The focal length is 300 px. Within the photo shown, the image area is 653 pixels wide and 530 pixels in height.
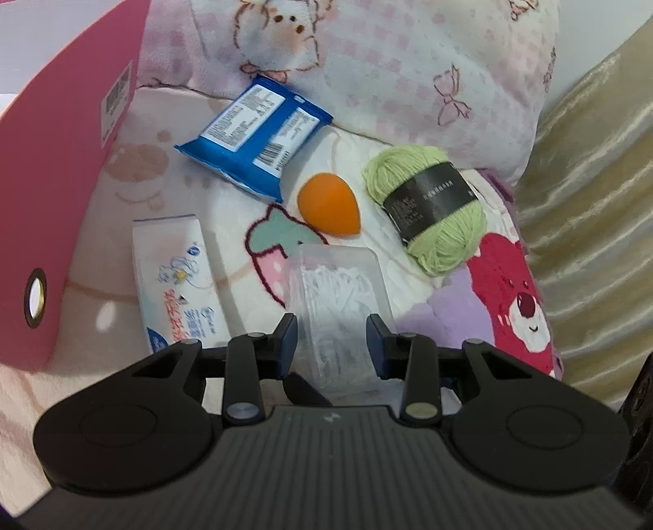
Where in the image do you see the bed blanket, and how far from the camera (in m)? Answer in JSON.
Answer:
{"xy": [196, 191], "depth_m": 0.190}

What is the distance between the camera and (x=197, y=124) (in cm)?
21.4

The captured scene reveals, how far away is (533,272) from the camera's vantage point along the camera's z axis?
63.6cm

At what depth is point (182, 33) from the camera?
176mm

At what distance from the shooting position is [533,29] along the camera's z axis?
27.7cm

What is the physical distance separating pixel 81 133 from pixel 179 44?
14.0cm

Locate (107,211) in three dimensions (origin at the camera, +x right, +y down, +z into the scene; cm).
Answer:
(-13.7, -2.5, 15.0)

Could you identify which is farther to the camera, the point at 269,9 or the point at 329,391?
the point at 269,9

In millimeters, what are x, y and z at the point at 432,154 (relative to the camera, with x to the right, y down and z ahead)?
(88, -85, 246)

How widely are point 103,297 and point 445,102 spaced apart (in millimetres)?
369

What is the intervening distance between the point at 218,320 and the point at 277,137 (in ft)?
0.466

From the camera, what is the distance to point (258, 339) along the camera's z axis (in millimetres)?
103

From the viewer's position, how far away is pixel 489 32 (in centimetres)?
27.0

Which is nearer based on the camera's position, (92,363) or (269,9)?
(92,363)

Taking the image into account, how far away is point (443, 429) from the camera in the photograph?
0.183ft

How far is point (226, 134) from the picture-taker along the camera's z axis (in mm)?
195

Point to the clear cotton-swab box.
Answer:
[340,301]

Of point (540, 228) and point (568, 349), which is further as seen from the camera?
point (540, 228)

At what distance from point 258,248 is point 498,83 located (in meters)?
0.371
